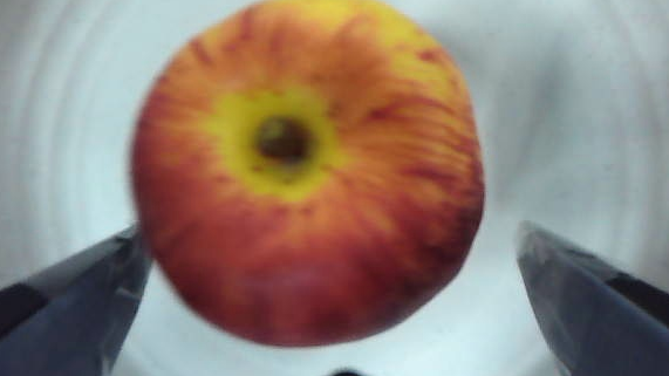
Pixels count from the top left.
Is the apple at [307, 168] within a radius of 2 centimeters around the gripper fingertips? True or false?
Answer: false
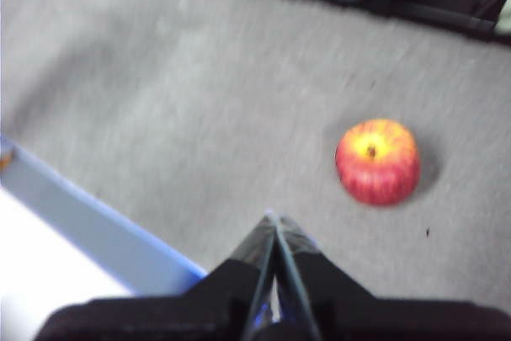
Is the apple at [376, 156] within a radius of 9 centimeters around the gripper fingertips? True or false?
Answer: false
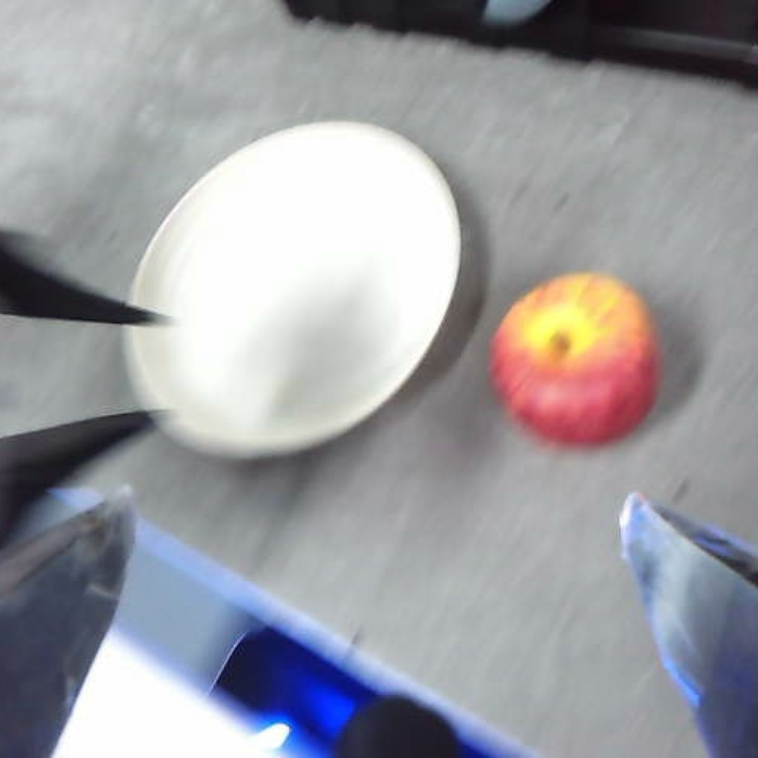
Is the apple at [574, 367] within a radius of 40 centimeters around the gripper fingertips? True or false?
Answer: true
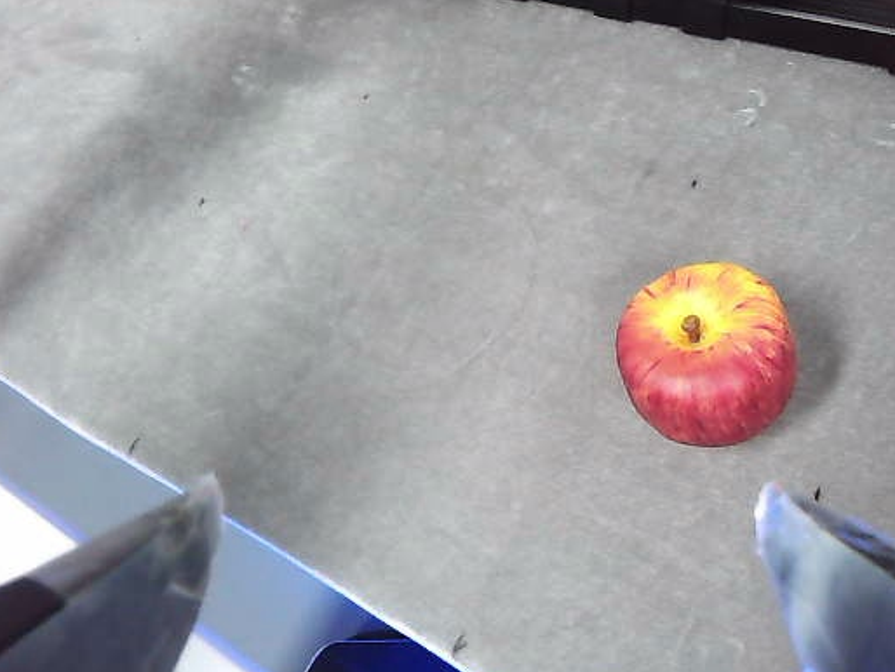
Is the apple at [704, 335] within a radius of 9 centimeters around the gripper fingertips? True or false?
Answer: false
